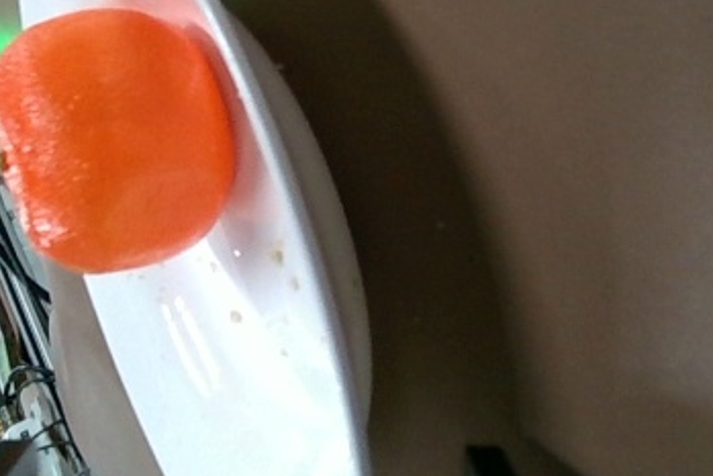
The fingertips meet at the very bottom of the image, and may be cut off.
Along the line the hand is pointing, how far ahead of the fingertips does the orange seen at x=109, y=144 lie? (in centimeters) 3.3 centimeters
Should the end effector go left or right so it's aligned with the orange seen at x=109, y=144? left
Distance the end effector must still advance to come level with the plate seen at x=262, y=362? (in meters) 0.068 meters
